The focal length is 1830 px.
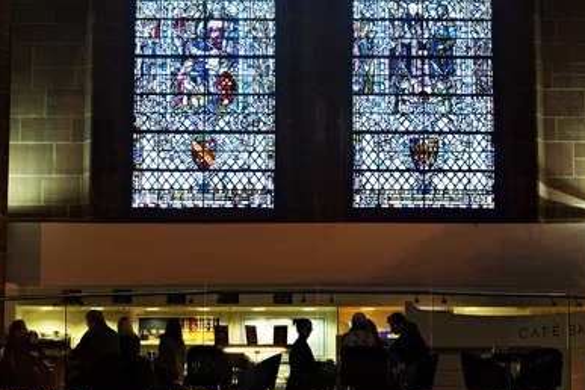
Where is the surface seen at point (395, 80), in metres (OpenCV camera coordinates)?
(1.31, -1.45, 23.29)

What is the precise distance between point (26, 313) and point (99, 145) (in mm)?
7456

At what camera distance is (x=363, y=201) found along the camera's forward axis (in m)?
22.8

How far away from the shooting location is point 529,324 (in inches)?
623

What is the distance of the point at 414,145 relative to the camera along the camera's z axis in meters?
23.1

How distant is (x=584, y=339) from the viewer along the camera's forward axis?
47.5 ft

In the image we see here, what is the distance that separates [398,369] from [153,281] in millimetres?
7540

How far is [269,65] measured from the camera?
916 inches

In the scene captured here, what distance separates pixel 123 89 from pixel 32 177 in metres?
1.59

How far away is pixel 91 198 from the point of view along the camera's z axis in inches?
885

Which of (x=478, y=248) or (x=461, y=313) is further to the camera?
(x=478, y=248)

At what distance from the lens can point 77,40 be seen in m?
23.0

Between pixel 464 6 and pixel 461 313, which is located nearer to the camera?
pixel 461 313

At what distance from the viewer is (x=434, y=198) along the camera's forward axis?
22.9 m

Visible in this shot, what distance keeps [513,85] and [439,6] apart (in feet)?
4.71

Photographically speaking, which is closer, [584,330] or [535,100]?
[584,330]

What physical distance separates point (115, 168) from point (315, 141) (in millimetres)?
2505

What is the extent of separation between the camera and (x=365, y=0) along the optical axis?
2347 centimetres

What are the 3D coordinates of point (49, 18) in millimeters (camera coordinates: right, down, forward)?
(-3075, -2225, 23114)

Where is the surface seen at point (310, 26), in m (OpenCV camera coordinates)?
(0.23, -2.14, 23.15)

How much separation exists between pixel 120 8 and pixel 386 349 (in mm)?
10247
